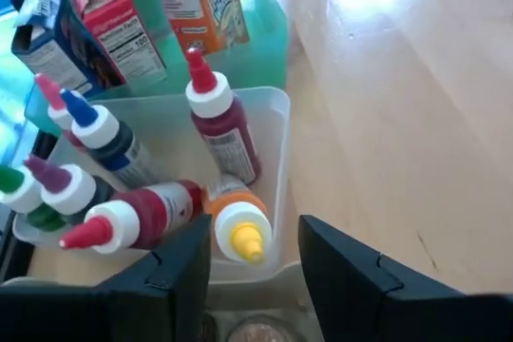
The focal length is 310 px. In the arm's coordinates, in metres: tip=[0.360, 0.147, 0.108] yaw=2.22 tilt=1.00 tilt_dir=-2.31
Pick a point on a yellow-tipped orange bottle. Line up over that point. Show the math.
Yellow-tipped orange bottle: at (237, 208)
Where the gripper would land: (276, 272)
Error right in the image ≈ -0.014 m
Error up in the image ≈ 0.026 m
Image right, in the arm's axes = (cos(yaw), sin(yaw)) = (cos(2.22), sin(2.22)) = (-0.605, 0.797)
Image up, in the arm's axes = (-sin(yaw), cos(yaw)) = (-0.797, -0.605)
Move = error right × image right + error up × image up = -0.014 × (-0.605, 0.797) + 0.026 × (-0.797, -0.605) = (-0.012, -0.027) m
Target = tip + move = (0.360, 0.147) + (-0.012, -0.027) = (0.348, 0.120) m
Length of the move = √((-0.012)² + (-0.027)²) = 0.030 m
Lined up already (within 0.02 m)? 0.030 ≥ 0.02, so no
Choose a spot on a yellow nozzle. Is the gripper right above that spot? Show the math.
Yellow nozzle: at (247, 240)
Where the gripper would land: (276, 272)
Error right in the image ≈ -0.008 m
Error up in the image ≈ 0.006 m
Image right, in the arm's axes = (cos(yaw), sin(yaw)) = (cos(2.22), sin(2.22)) = (-0.605, 0.797)
Image up, in the arm's axes = (-sin(yaw), cos(yaw)) = (-0.797, -0.605)
Move = error right × image right + error up × image up = -0.008 × (-0.605, 0.797) + 0.006 × (-0.797, -0.605) = (0.000, -0.010) m
Target = tip + move = (0.360, 0.147) + (0.000, -0.010) = (0.360, 0.137) m
Length of the move = √(0.000² + (-0.010)²) = 0.010 m
Lined up (within 0.02 m)? 0.010 < 0.02, so yes
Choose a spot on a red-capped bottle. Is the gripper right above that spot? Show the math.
Red-capped bottle: at (218, 110)
Where the gripper would land: (276, 272)
Error right in the image ≈ -0.023 m
Error up in the image ≈ 0.092 m
Image right, in the arm's axes = (cos(yaw), sin(yaw)) = (cos(2.22), sin(2.22)) = (-0.605, 0.797)
Image up, in the arm's axes = (-sin(yaw), cos(yaw)) = (-0.797, -0.605)
Move = error right × image right + error up × image up = -0.023 × (-0.605, 0.797) + 0.092 × (-0.797, -0.605) = (-0.059, -0.074) m
Target = tip + move = (0.360, 0.147) + (-0.059, -0.074) = (0.301, 0.073) m
Length of the move = √((-0.059)² + (-0.074)²) = 0.095 m
Lined up (within 0.02 m)? 0.095 ≥ 0.02, so no
